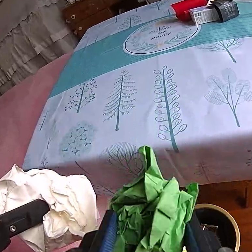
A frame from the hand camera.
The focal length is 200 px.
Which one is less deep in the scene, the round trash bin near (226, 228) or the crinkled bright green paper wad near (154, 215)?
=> crinkled bright green paper wad
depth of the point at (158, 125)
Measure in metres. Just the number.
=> 0.283
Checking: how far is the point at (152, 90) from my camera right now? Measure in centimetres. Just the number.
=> 33.4
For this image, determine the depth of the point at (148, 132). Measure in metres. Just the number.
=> 0.283
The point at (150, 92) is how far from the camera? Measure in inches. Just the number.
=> 13.1
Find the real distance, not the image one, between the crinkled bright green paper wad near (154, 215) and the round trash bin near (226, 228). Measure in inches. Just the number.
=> 24.1
